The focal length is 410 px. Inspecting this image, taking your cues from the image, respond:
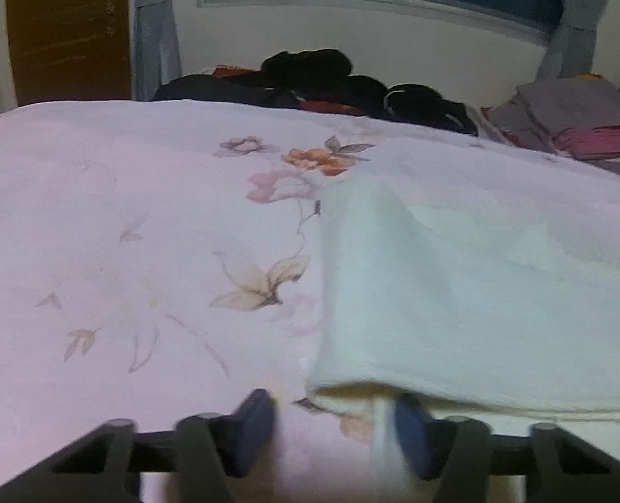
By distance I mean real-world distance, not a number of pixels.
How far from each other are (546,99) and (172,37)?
1.615 m

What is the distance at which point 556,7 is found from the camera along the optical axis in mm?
1419

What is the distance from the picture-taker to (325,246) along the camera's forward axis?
0.786 ft

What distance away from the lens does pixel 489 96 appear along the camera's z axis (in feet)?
5.554

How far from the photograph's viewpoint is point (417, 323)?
186 mm

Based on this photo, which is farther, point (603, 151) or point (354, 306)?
point (603, 151)

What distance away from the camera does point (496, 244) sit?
0.840 ft

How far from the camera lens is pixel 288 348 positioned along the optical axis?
180mm

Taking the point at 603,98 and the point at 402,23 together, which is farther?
the point at 402,23

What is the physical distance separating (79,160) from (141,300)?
0.211 meters

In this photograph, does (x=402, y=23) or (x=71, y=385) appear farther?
(x=402, y=23)

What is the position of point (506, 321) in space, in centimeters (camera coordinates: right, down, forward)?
(10.4, 3.6, 19.7)

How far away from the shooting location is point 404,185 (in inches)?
12.19

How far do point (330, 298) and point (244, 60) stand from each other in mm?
1798

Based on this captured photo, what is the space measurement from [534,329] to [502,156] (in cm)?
25.2

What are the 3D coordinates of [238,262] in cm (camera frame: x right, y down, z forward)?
(-4.1, 0.6, 22.8)

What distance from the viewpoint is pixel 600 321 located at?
202 millimetres

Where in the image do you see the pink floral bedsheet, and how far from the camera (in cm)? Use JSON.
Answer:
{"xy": [71, 217], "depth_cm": 25.6}
